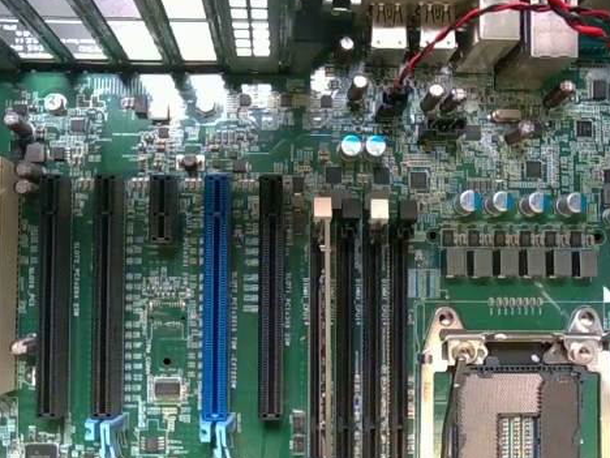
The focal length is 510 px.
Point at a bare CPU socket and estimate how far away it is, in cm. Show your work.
Position in the image: (518, 440)
Opposite edges: (456, 442), (578, 442)
Size in the image = 578 - 456 = 122 px
Actual size ≈ 4.8 cm
Depth = focal length · actual size / size in the image = 510 · 4.8 / 122 = 20.1 cm
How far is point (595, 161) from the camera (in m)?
0.20
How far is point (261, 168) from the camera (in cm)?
20.1
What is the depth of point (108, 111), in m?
0.20
